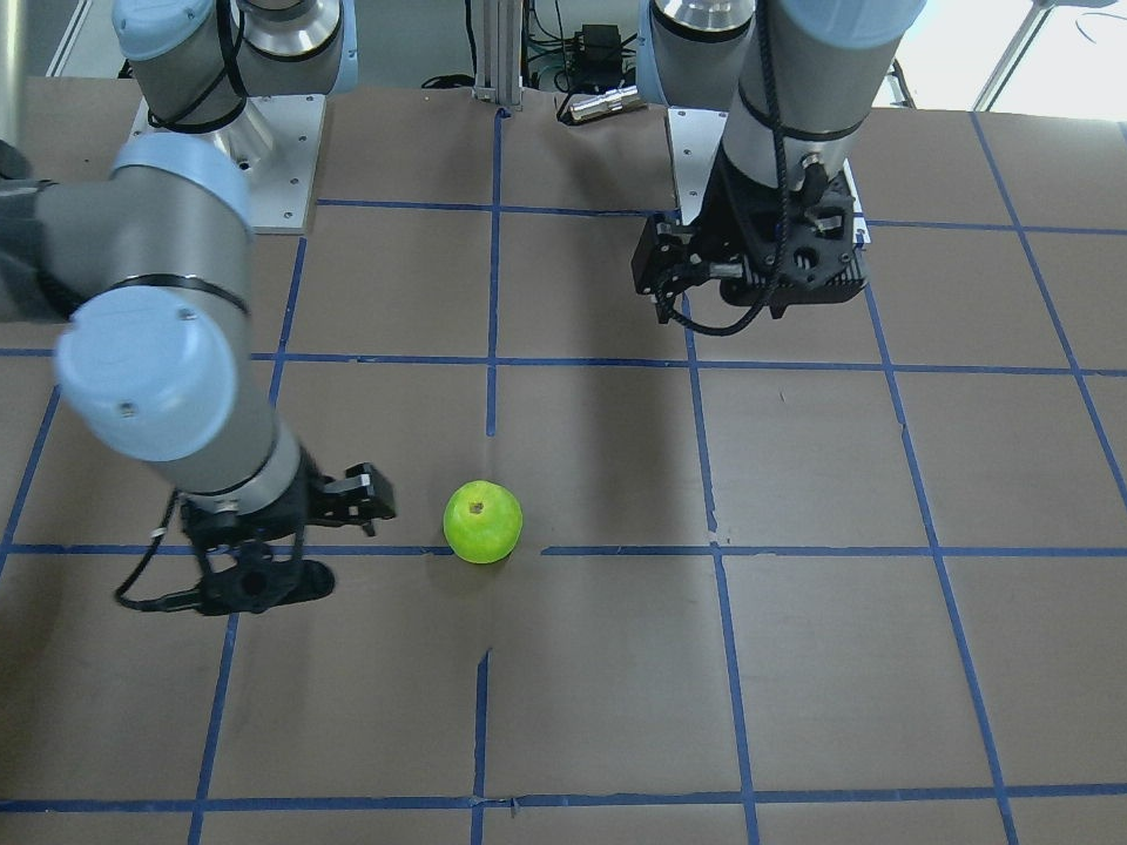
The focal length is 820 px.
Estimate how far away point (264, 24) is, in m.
0.867
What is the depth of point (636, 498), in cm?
89.0
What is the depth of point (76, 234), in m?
0.438
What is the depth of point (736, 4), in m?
0.897
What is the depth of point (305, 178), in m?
1.089
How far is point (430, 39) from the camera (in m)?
2.307
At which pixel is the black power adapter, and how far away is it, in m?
(601, 42), 2.218 m
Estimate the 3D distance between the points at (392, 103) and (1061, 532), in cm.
101.9
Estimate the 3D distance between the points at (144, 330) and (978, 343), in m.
0.960
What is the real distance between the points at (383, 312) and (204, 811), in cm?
56.0
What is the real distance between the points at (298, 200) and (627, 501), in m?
0.592
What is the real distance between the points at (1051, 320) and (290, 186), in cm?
100.0
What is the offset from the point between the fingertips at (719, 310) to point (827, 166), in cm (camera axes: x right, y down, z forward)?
2.5, -5.6, -18.5
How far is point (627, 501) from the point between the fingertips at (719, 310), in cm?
29.5
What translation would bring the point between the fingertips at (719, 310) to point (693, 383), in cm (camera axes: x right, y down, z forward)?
3.3, 4.1, 31.7
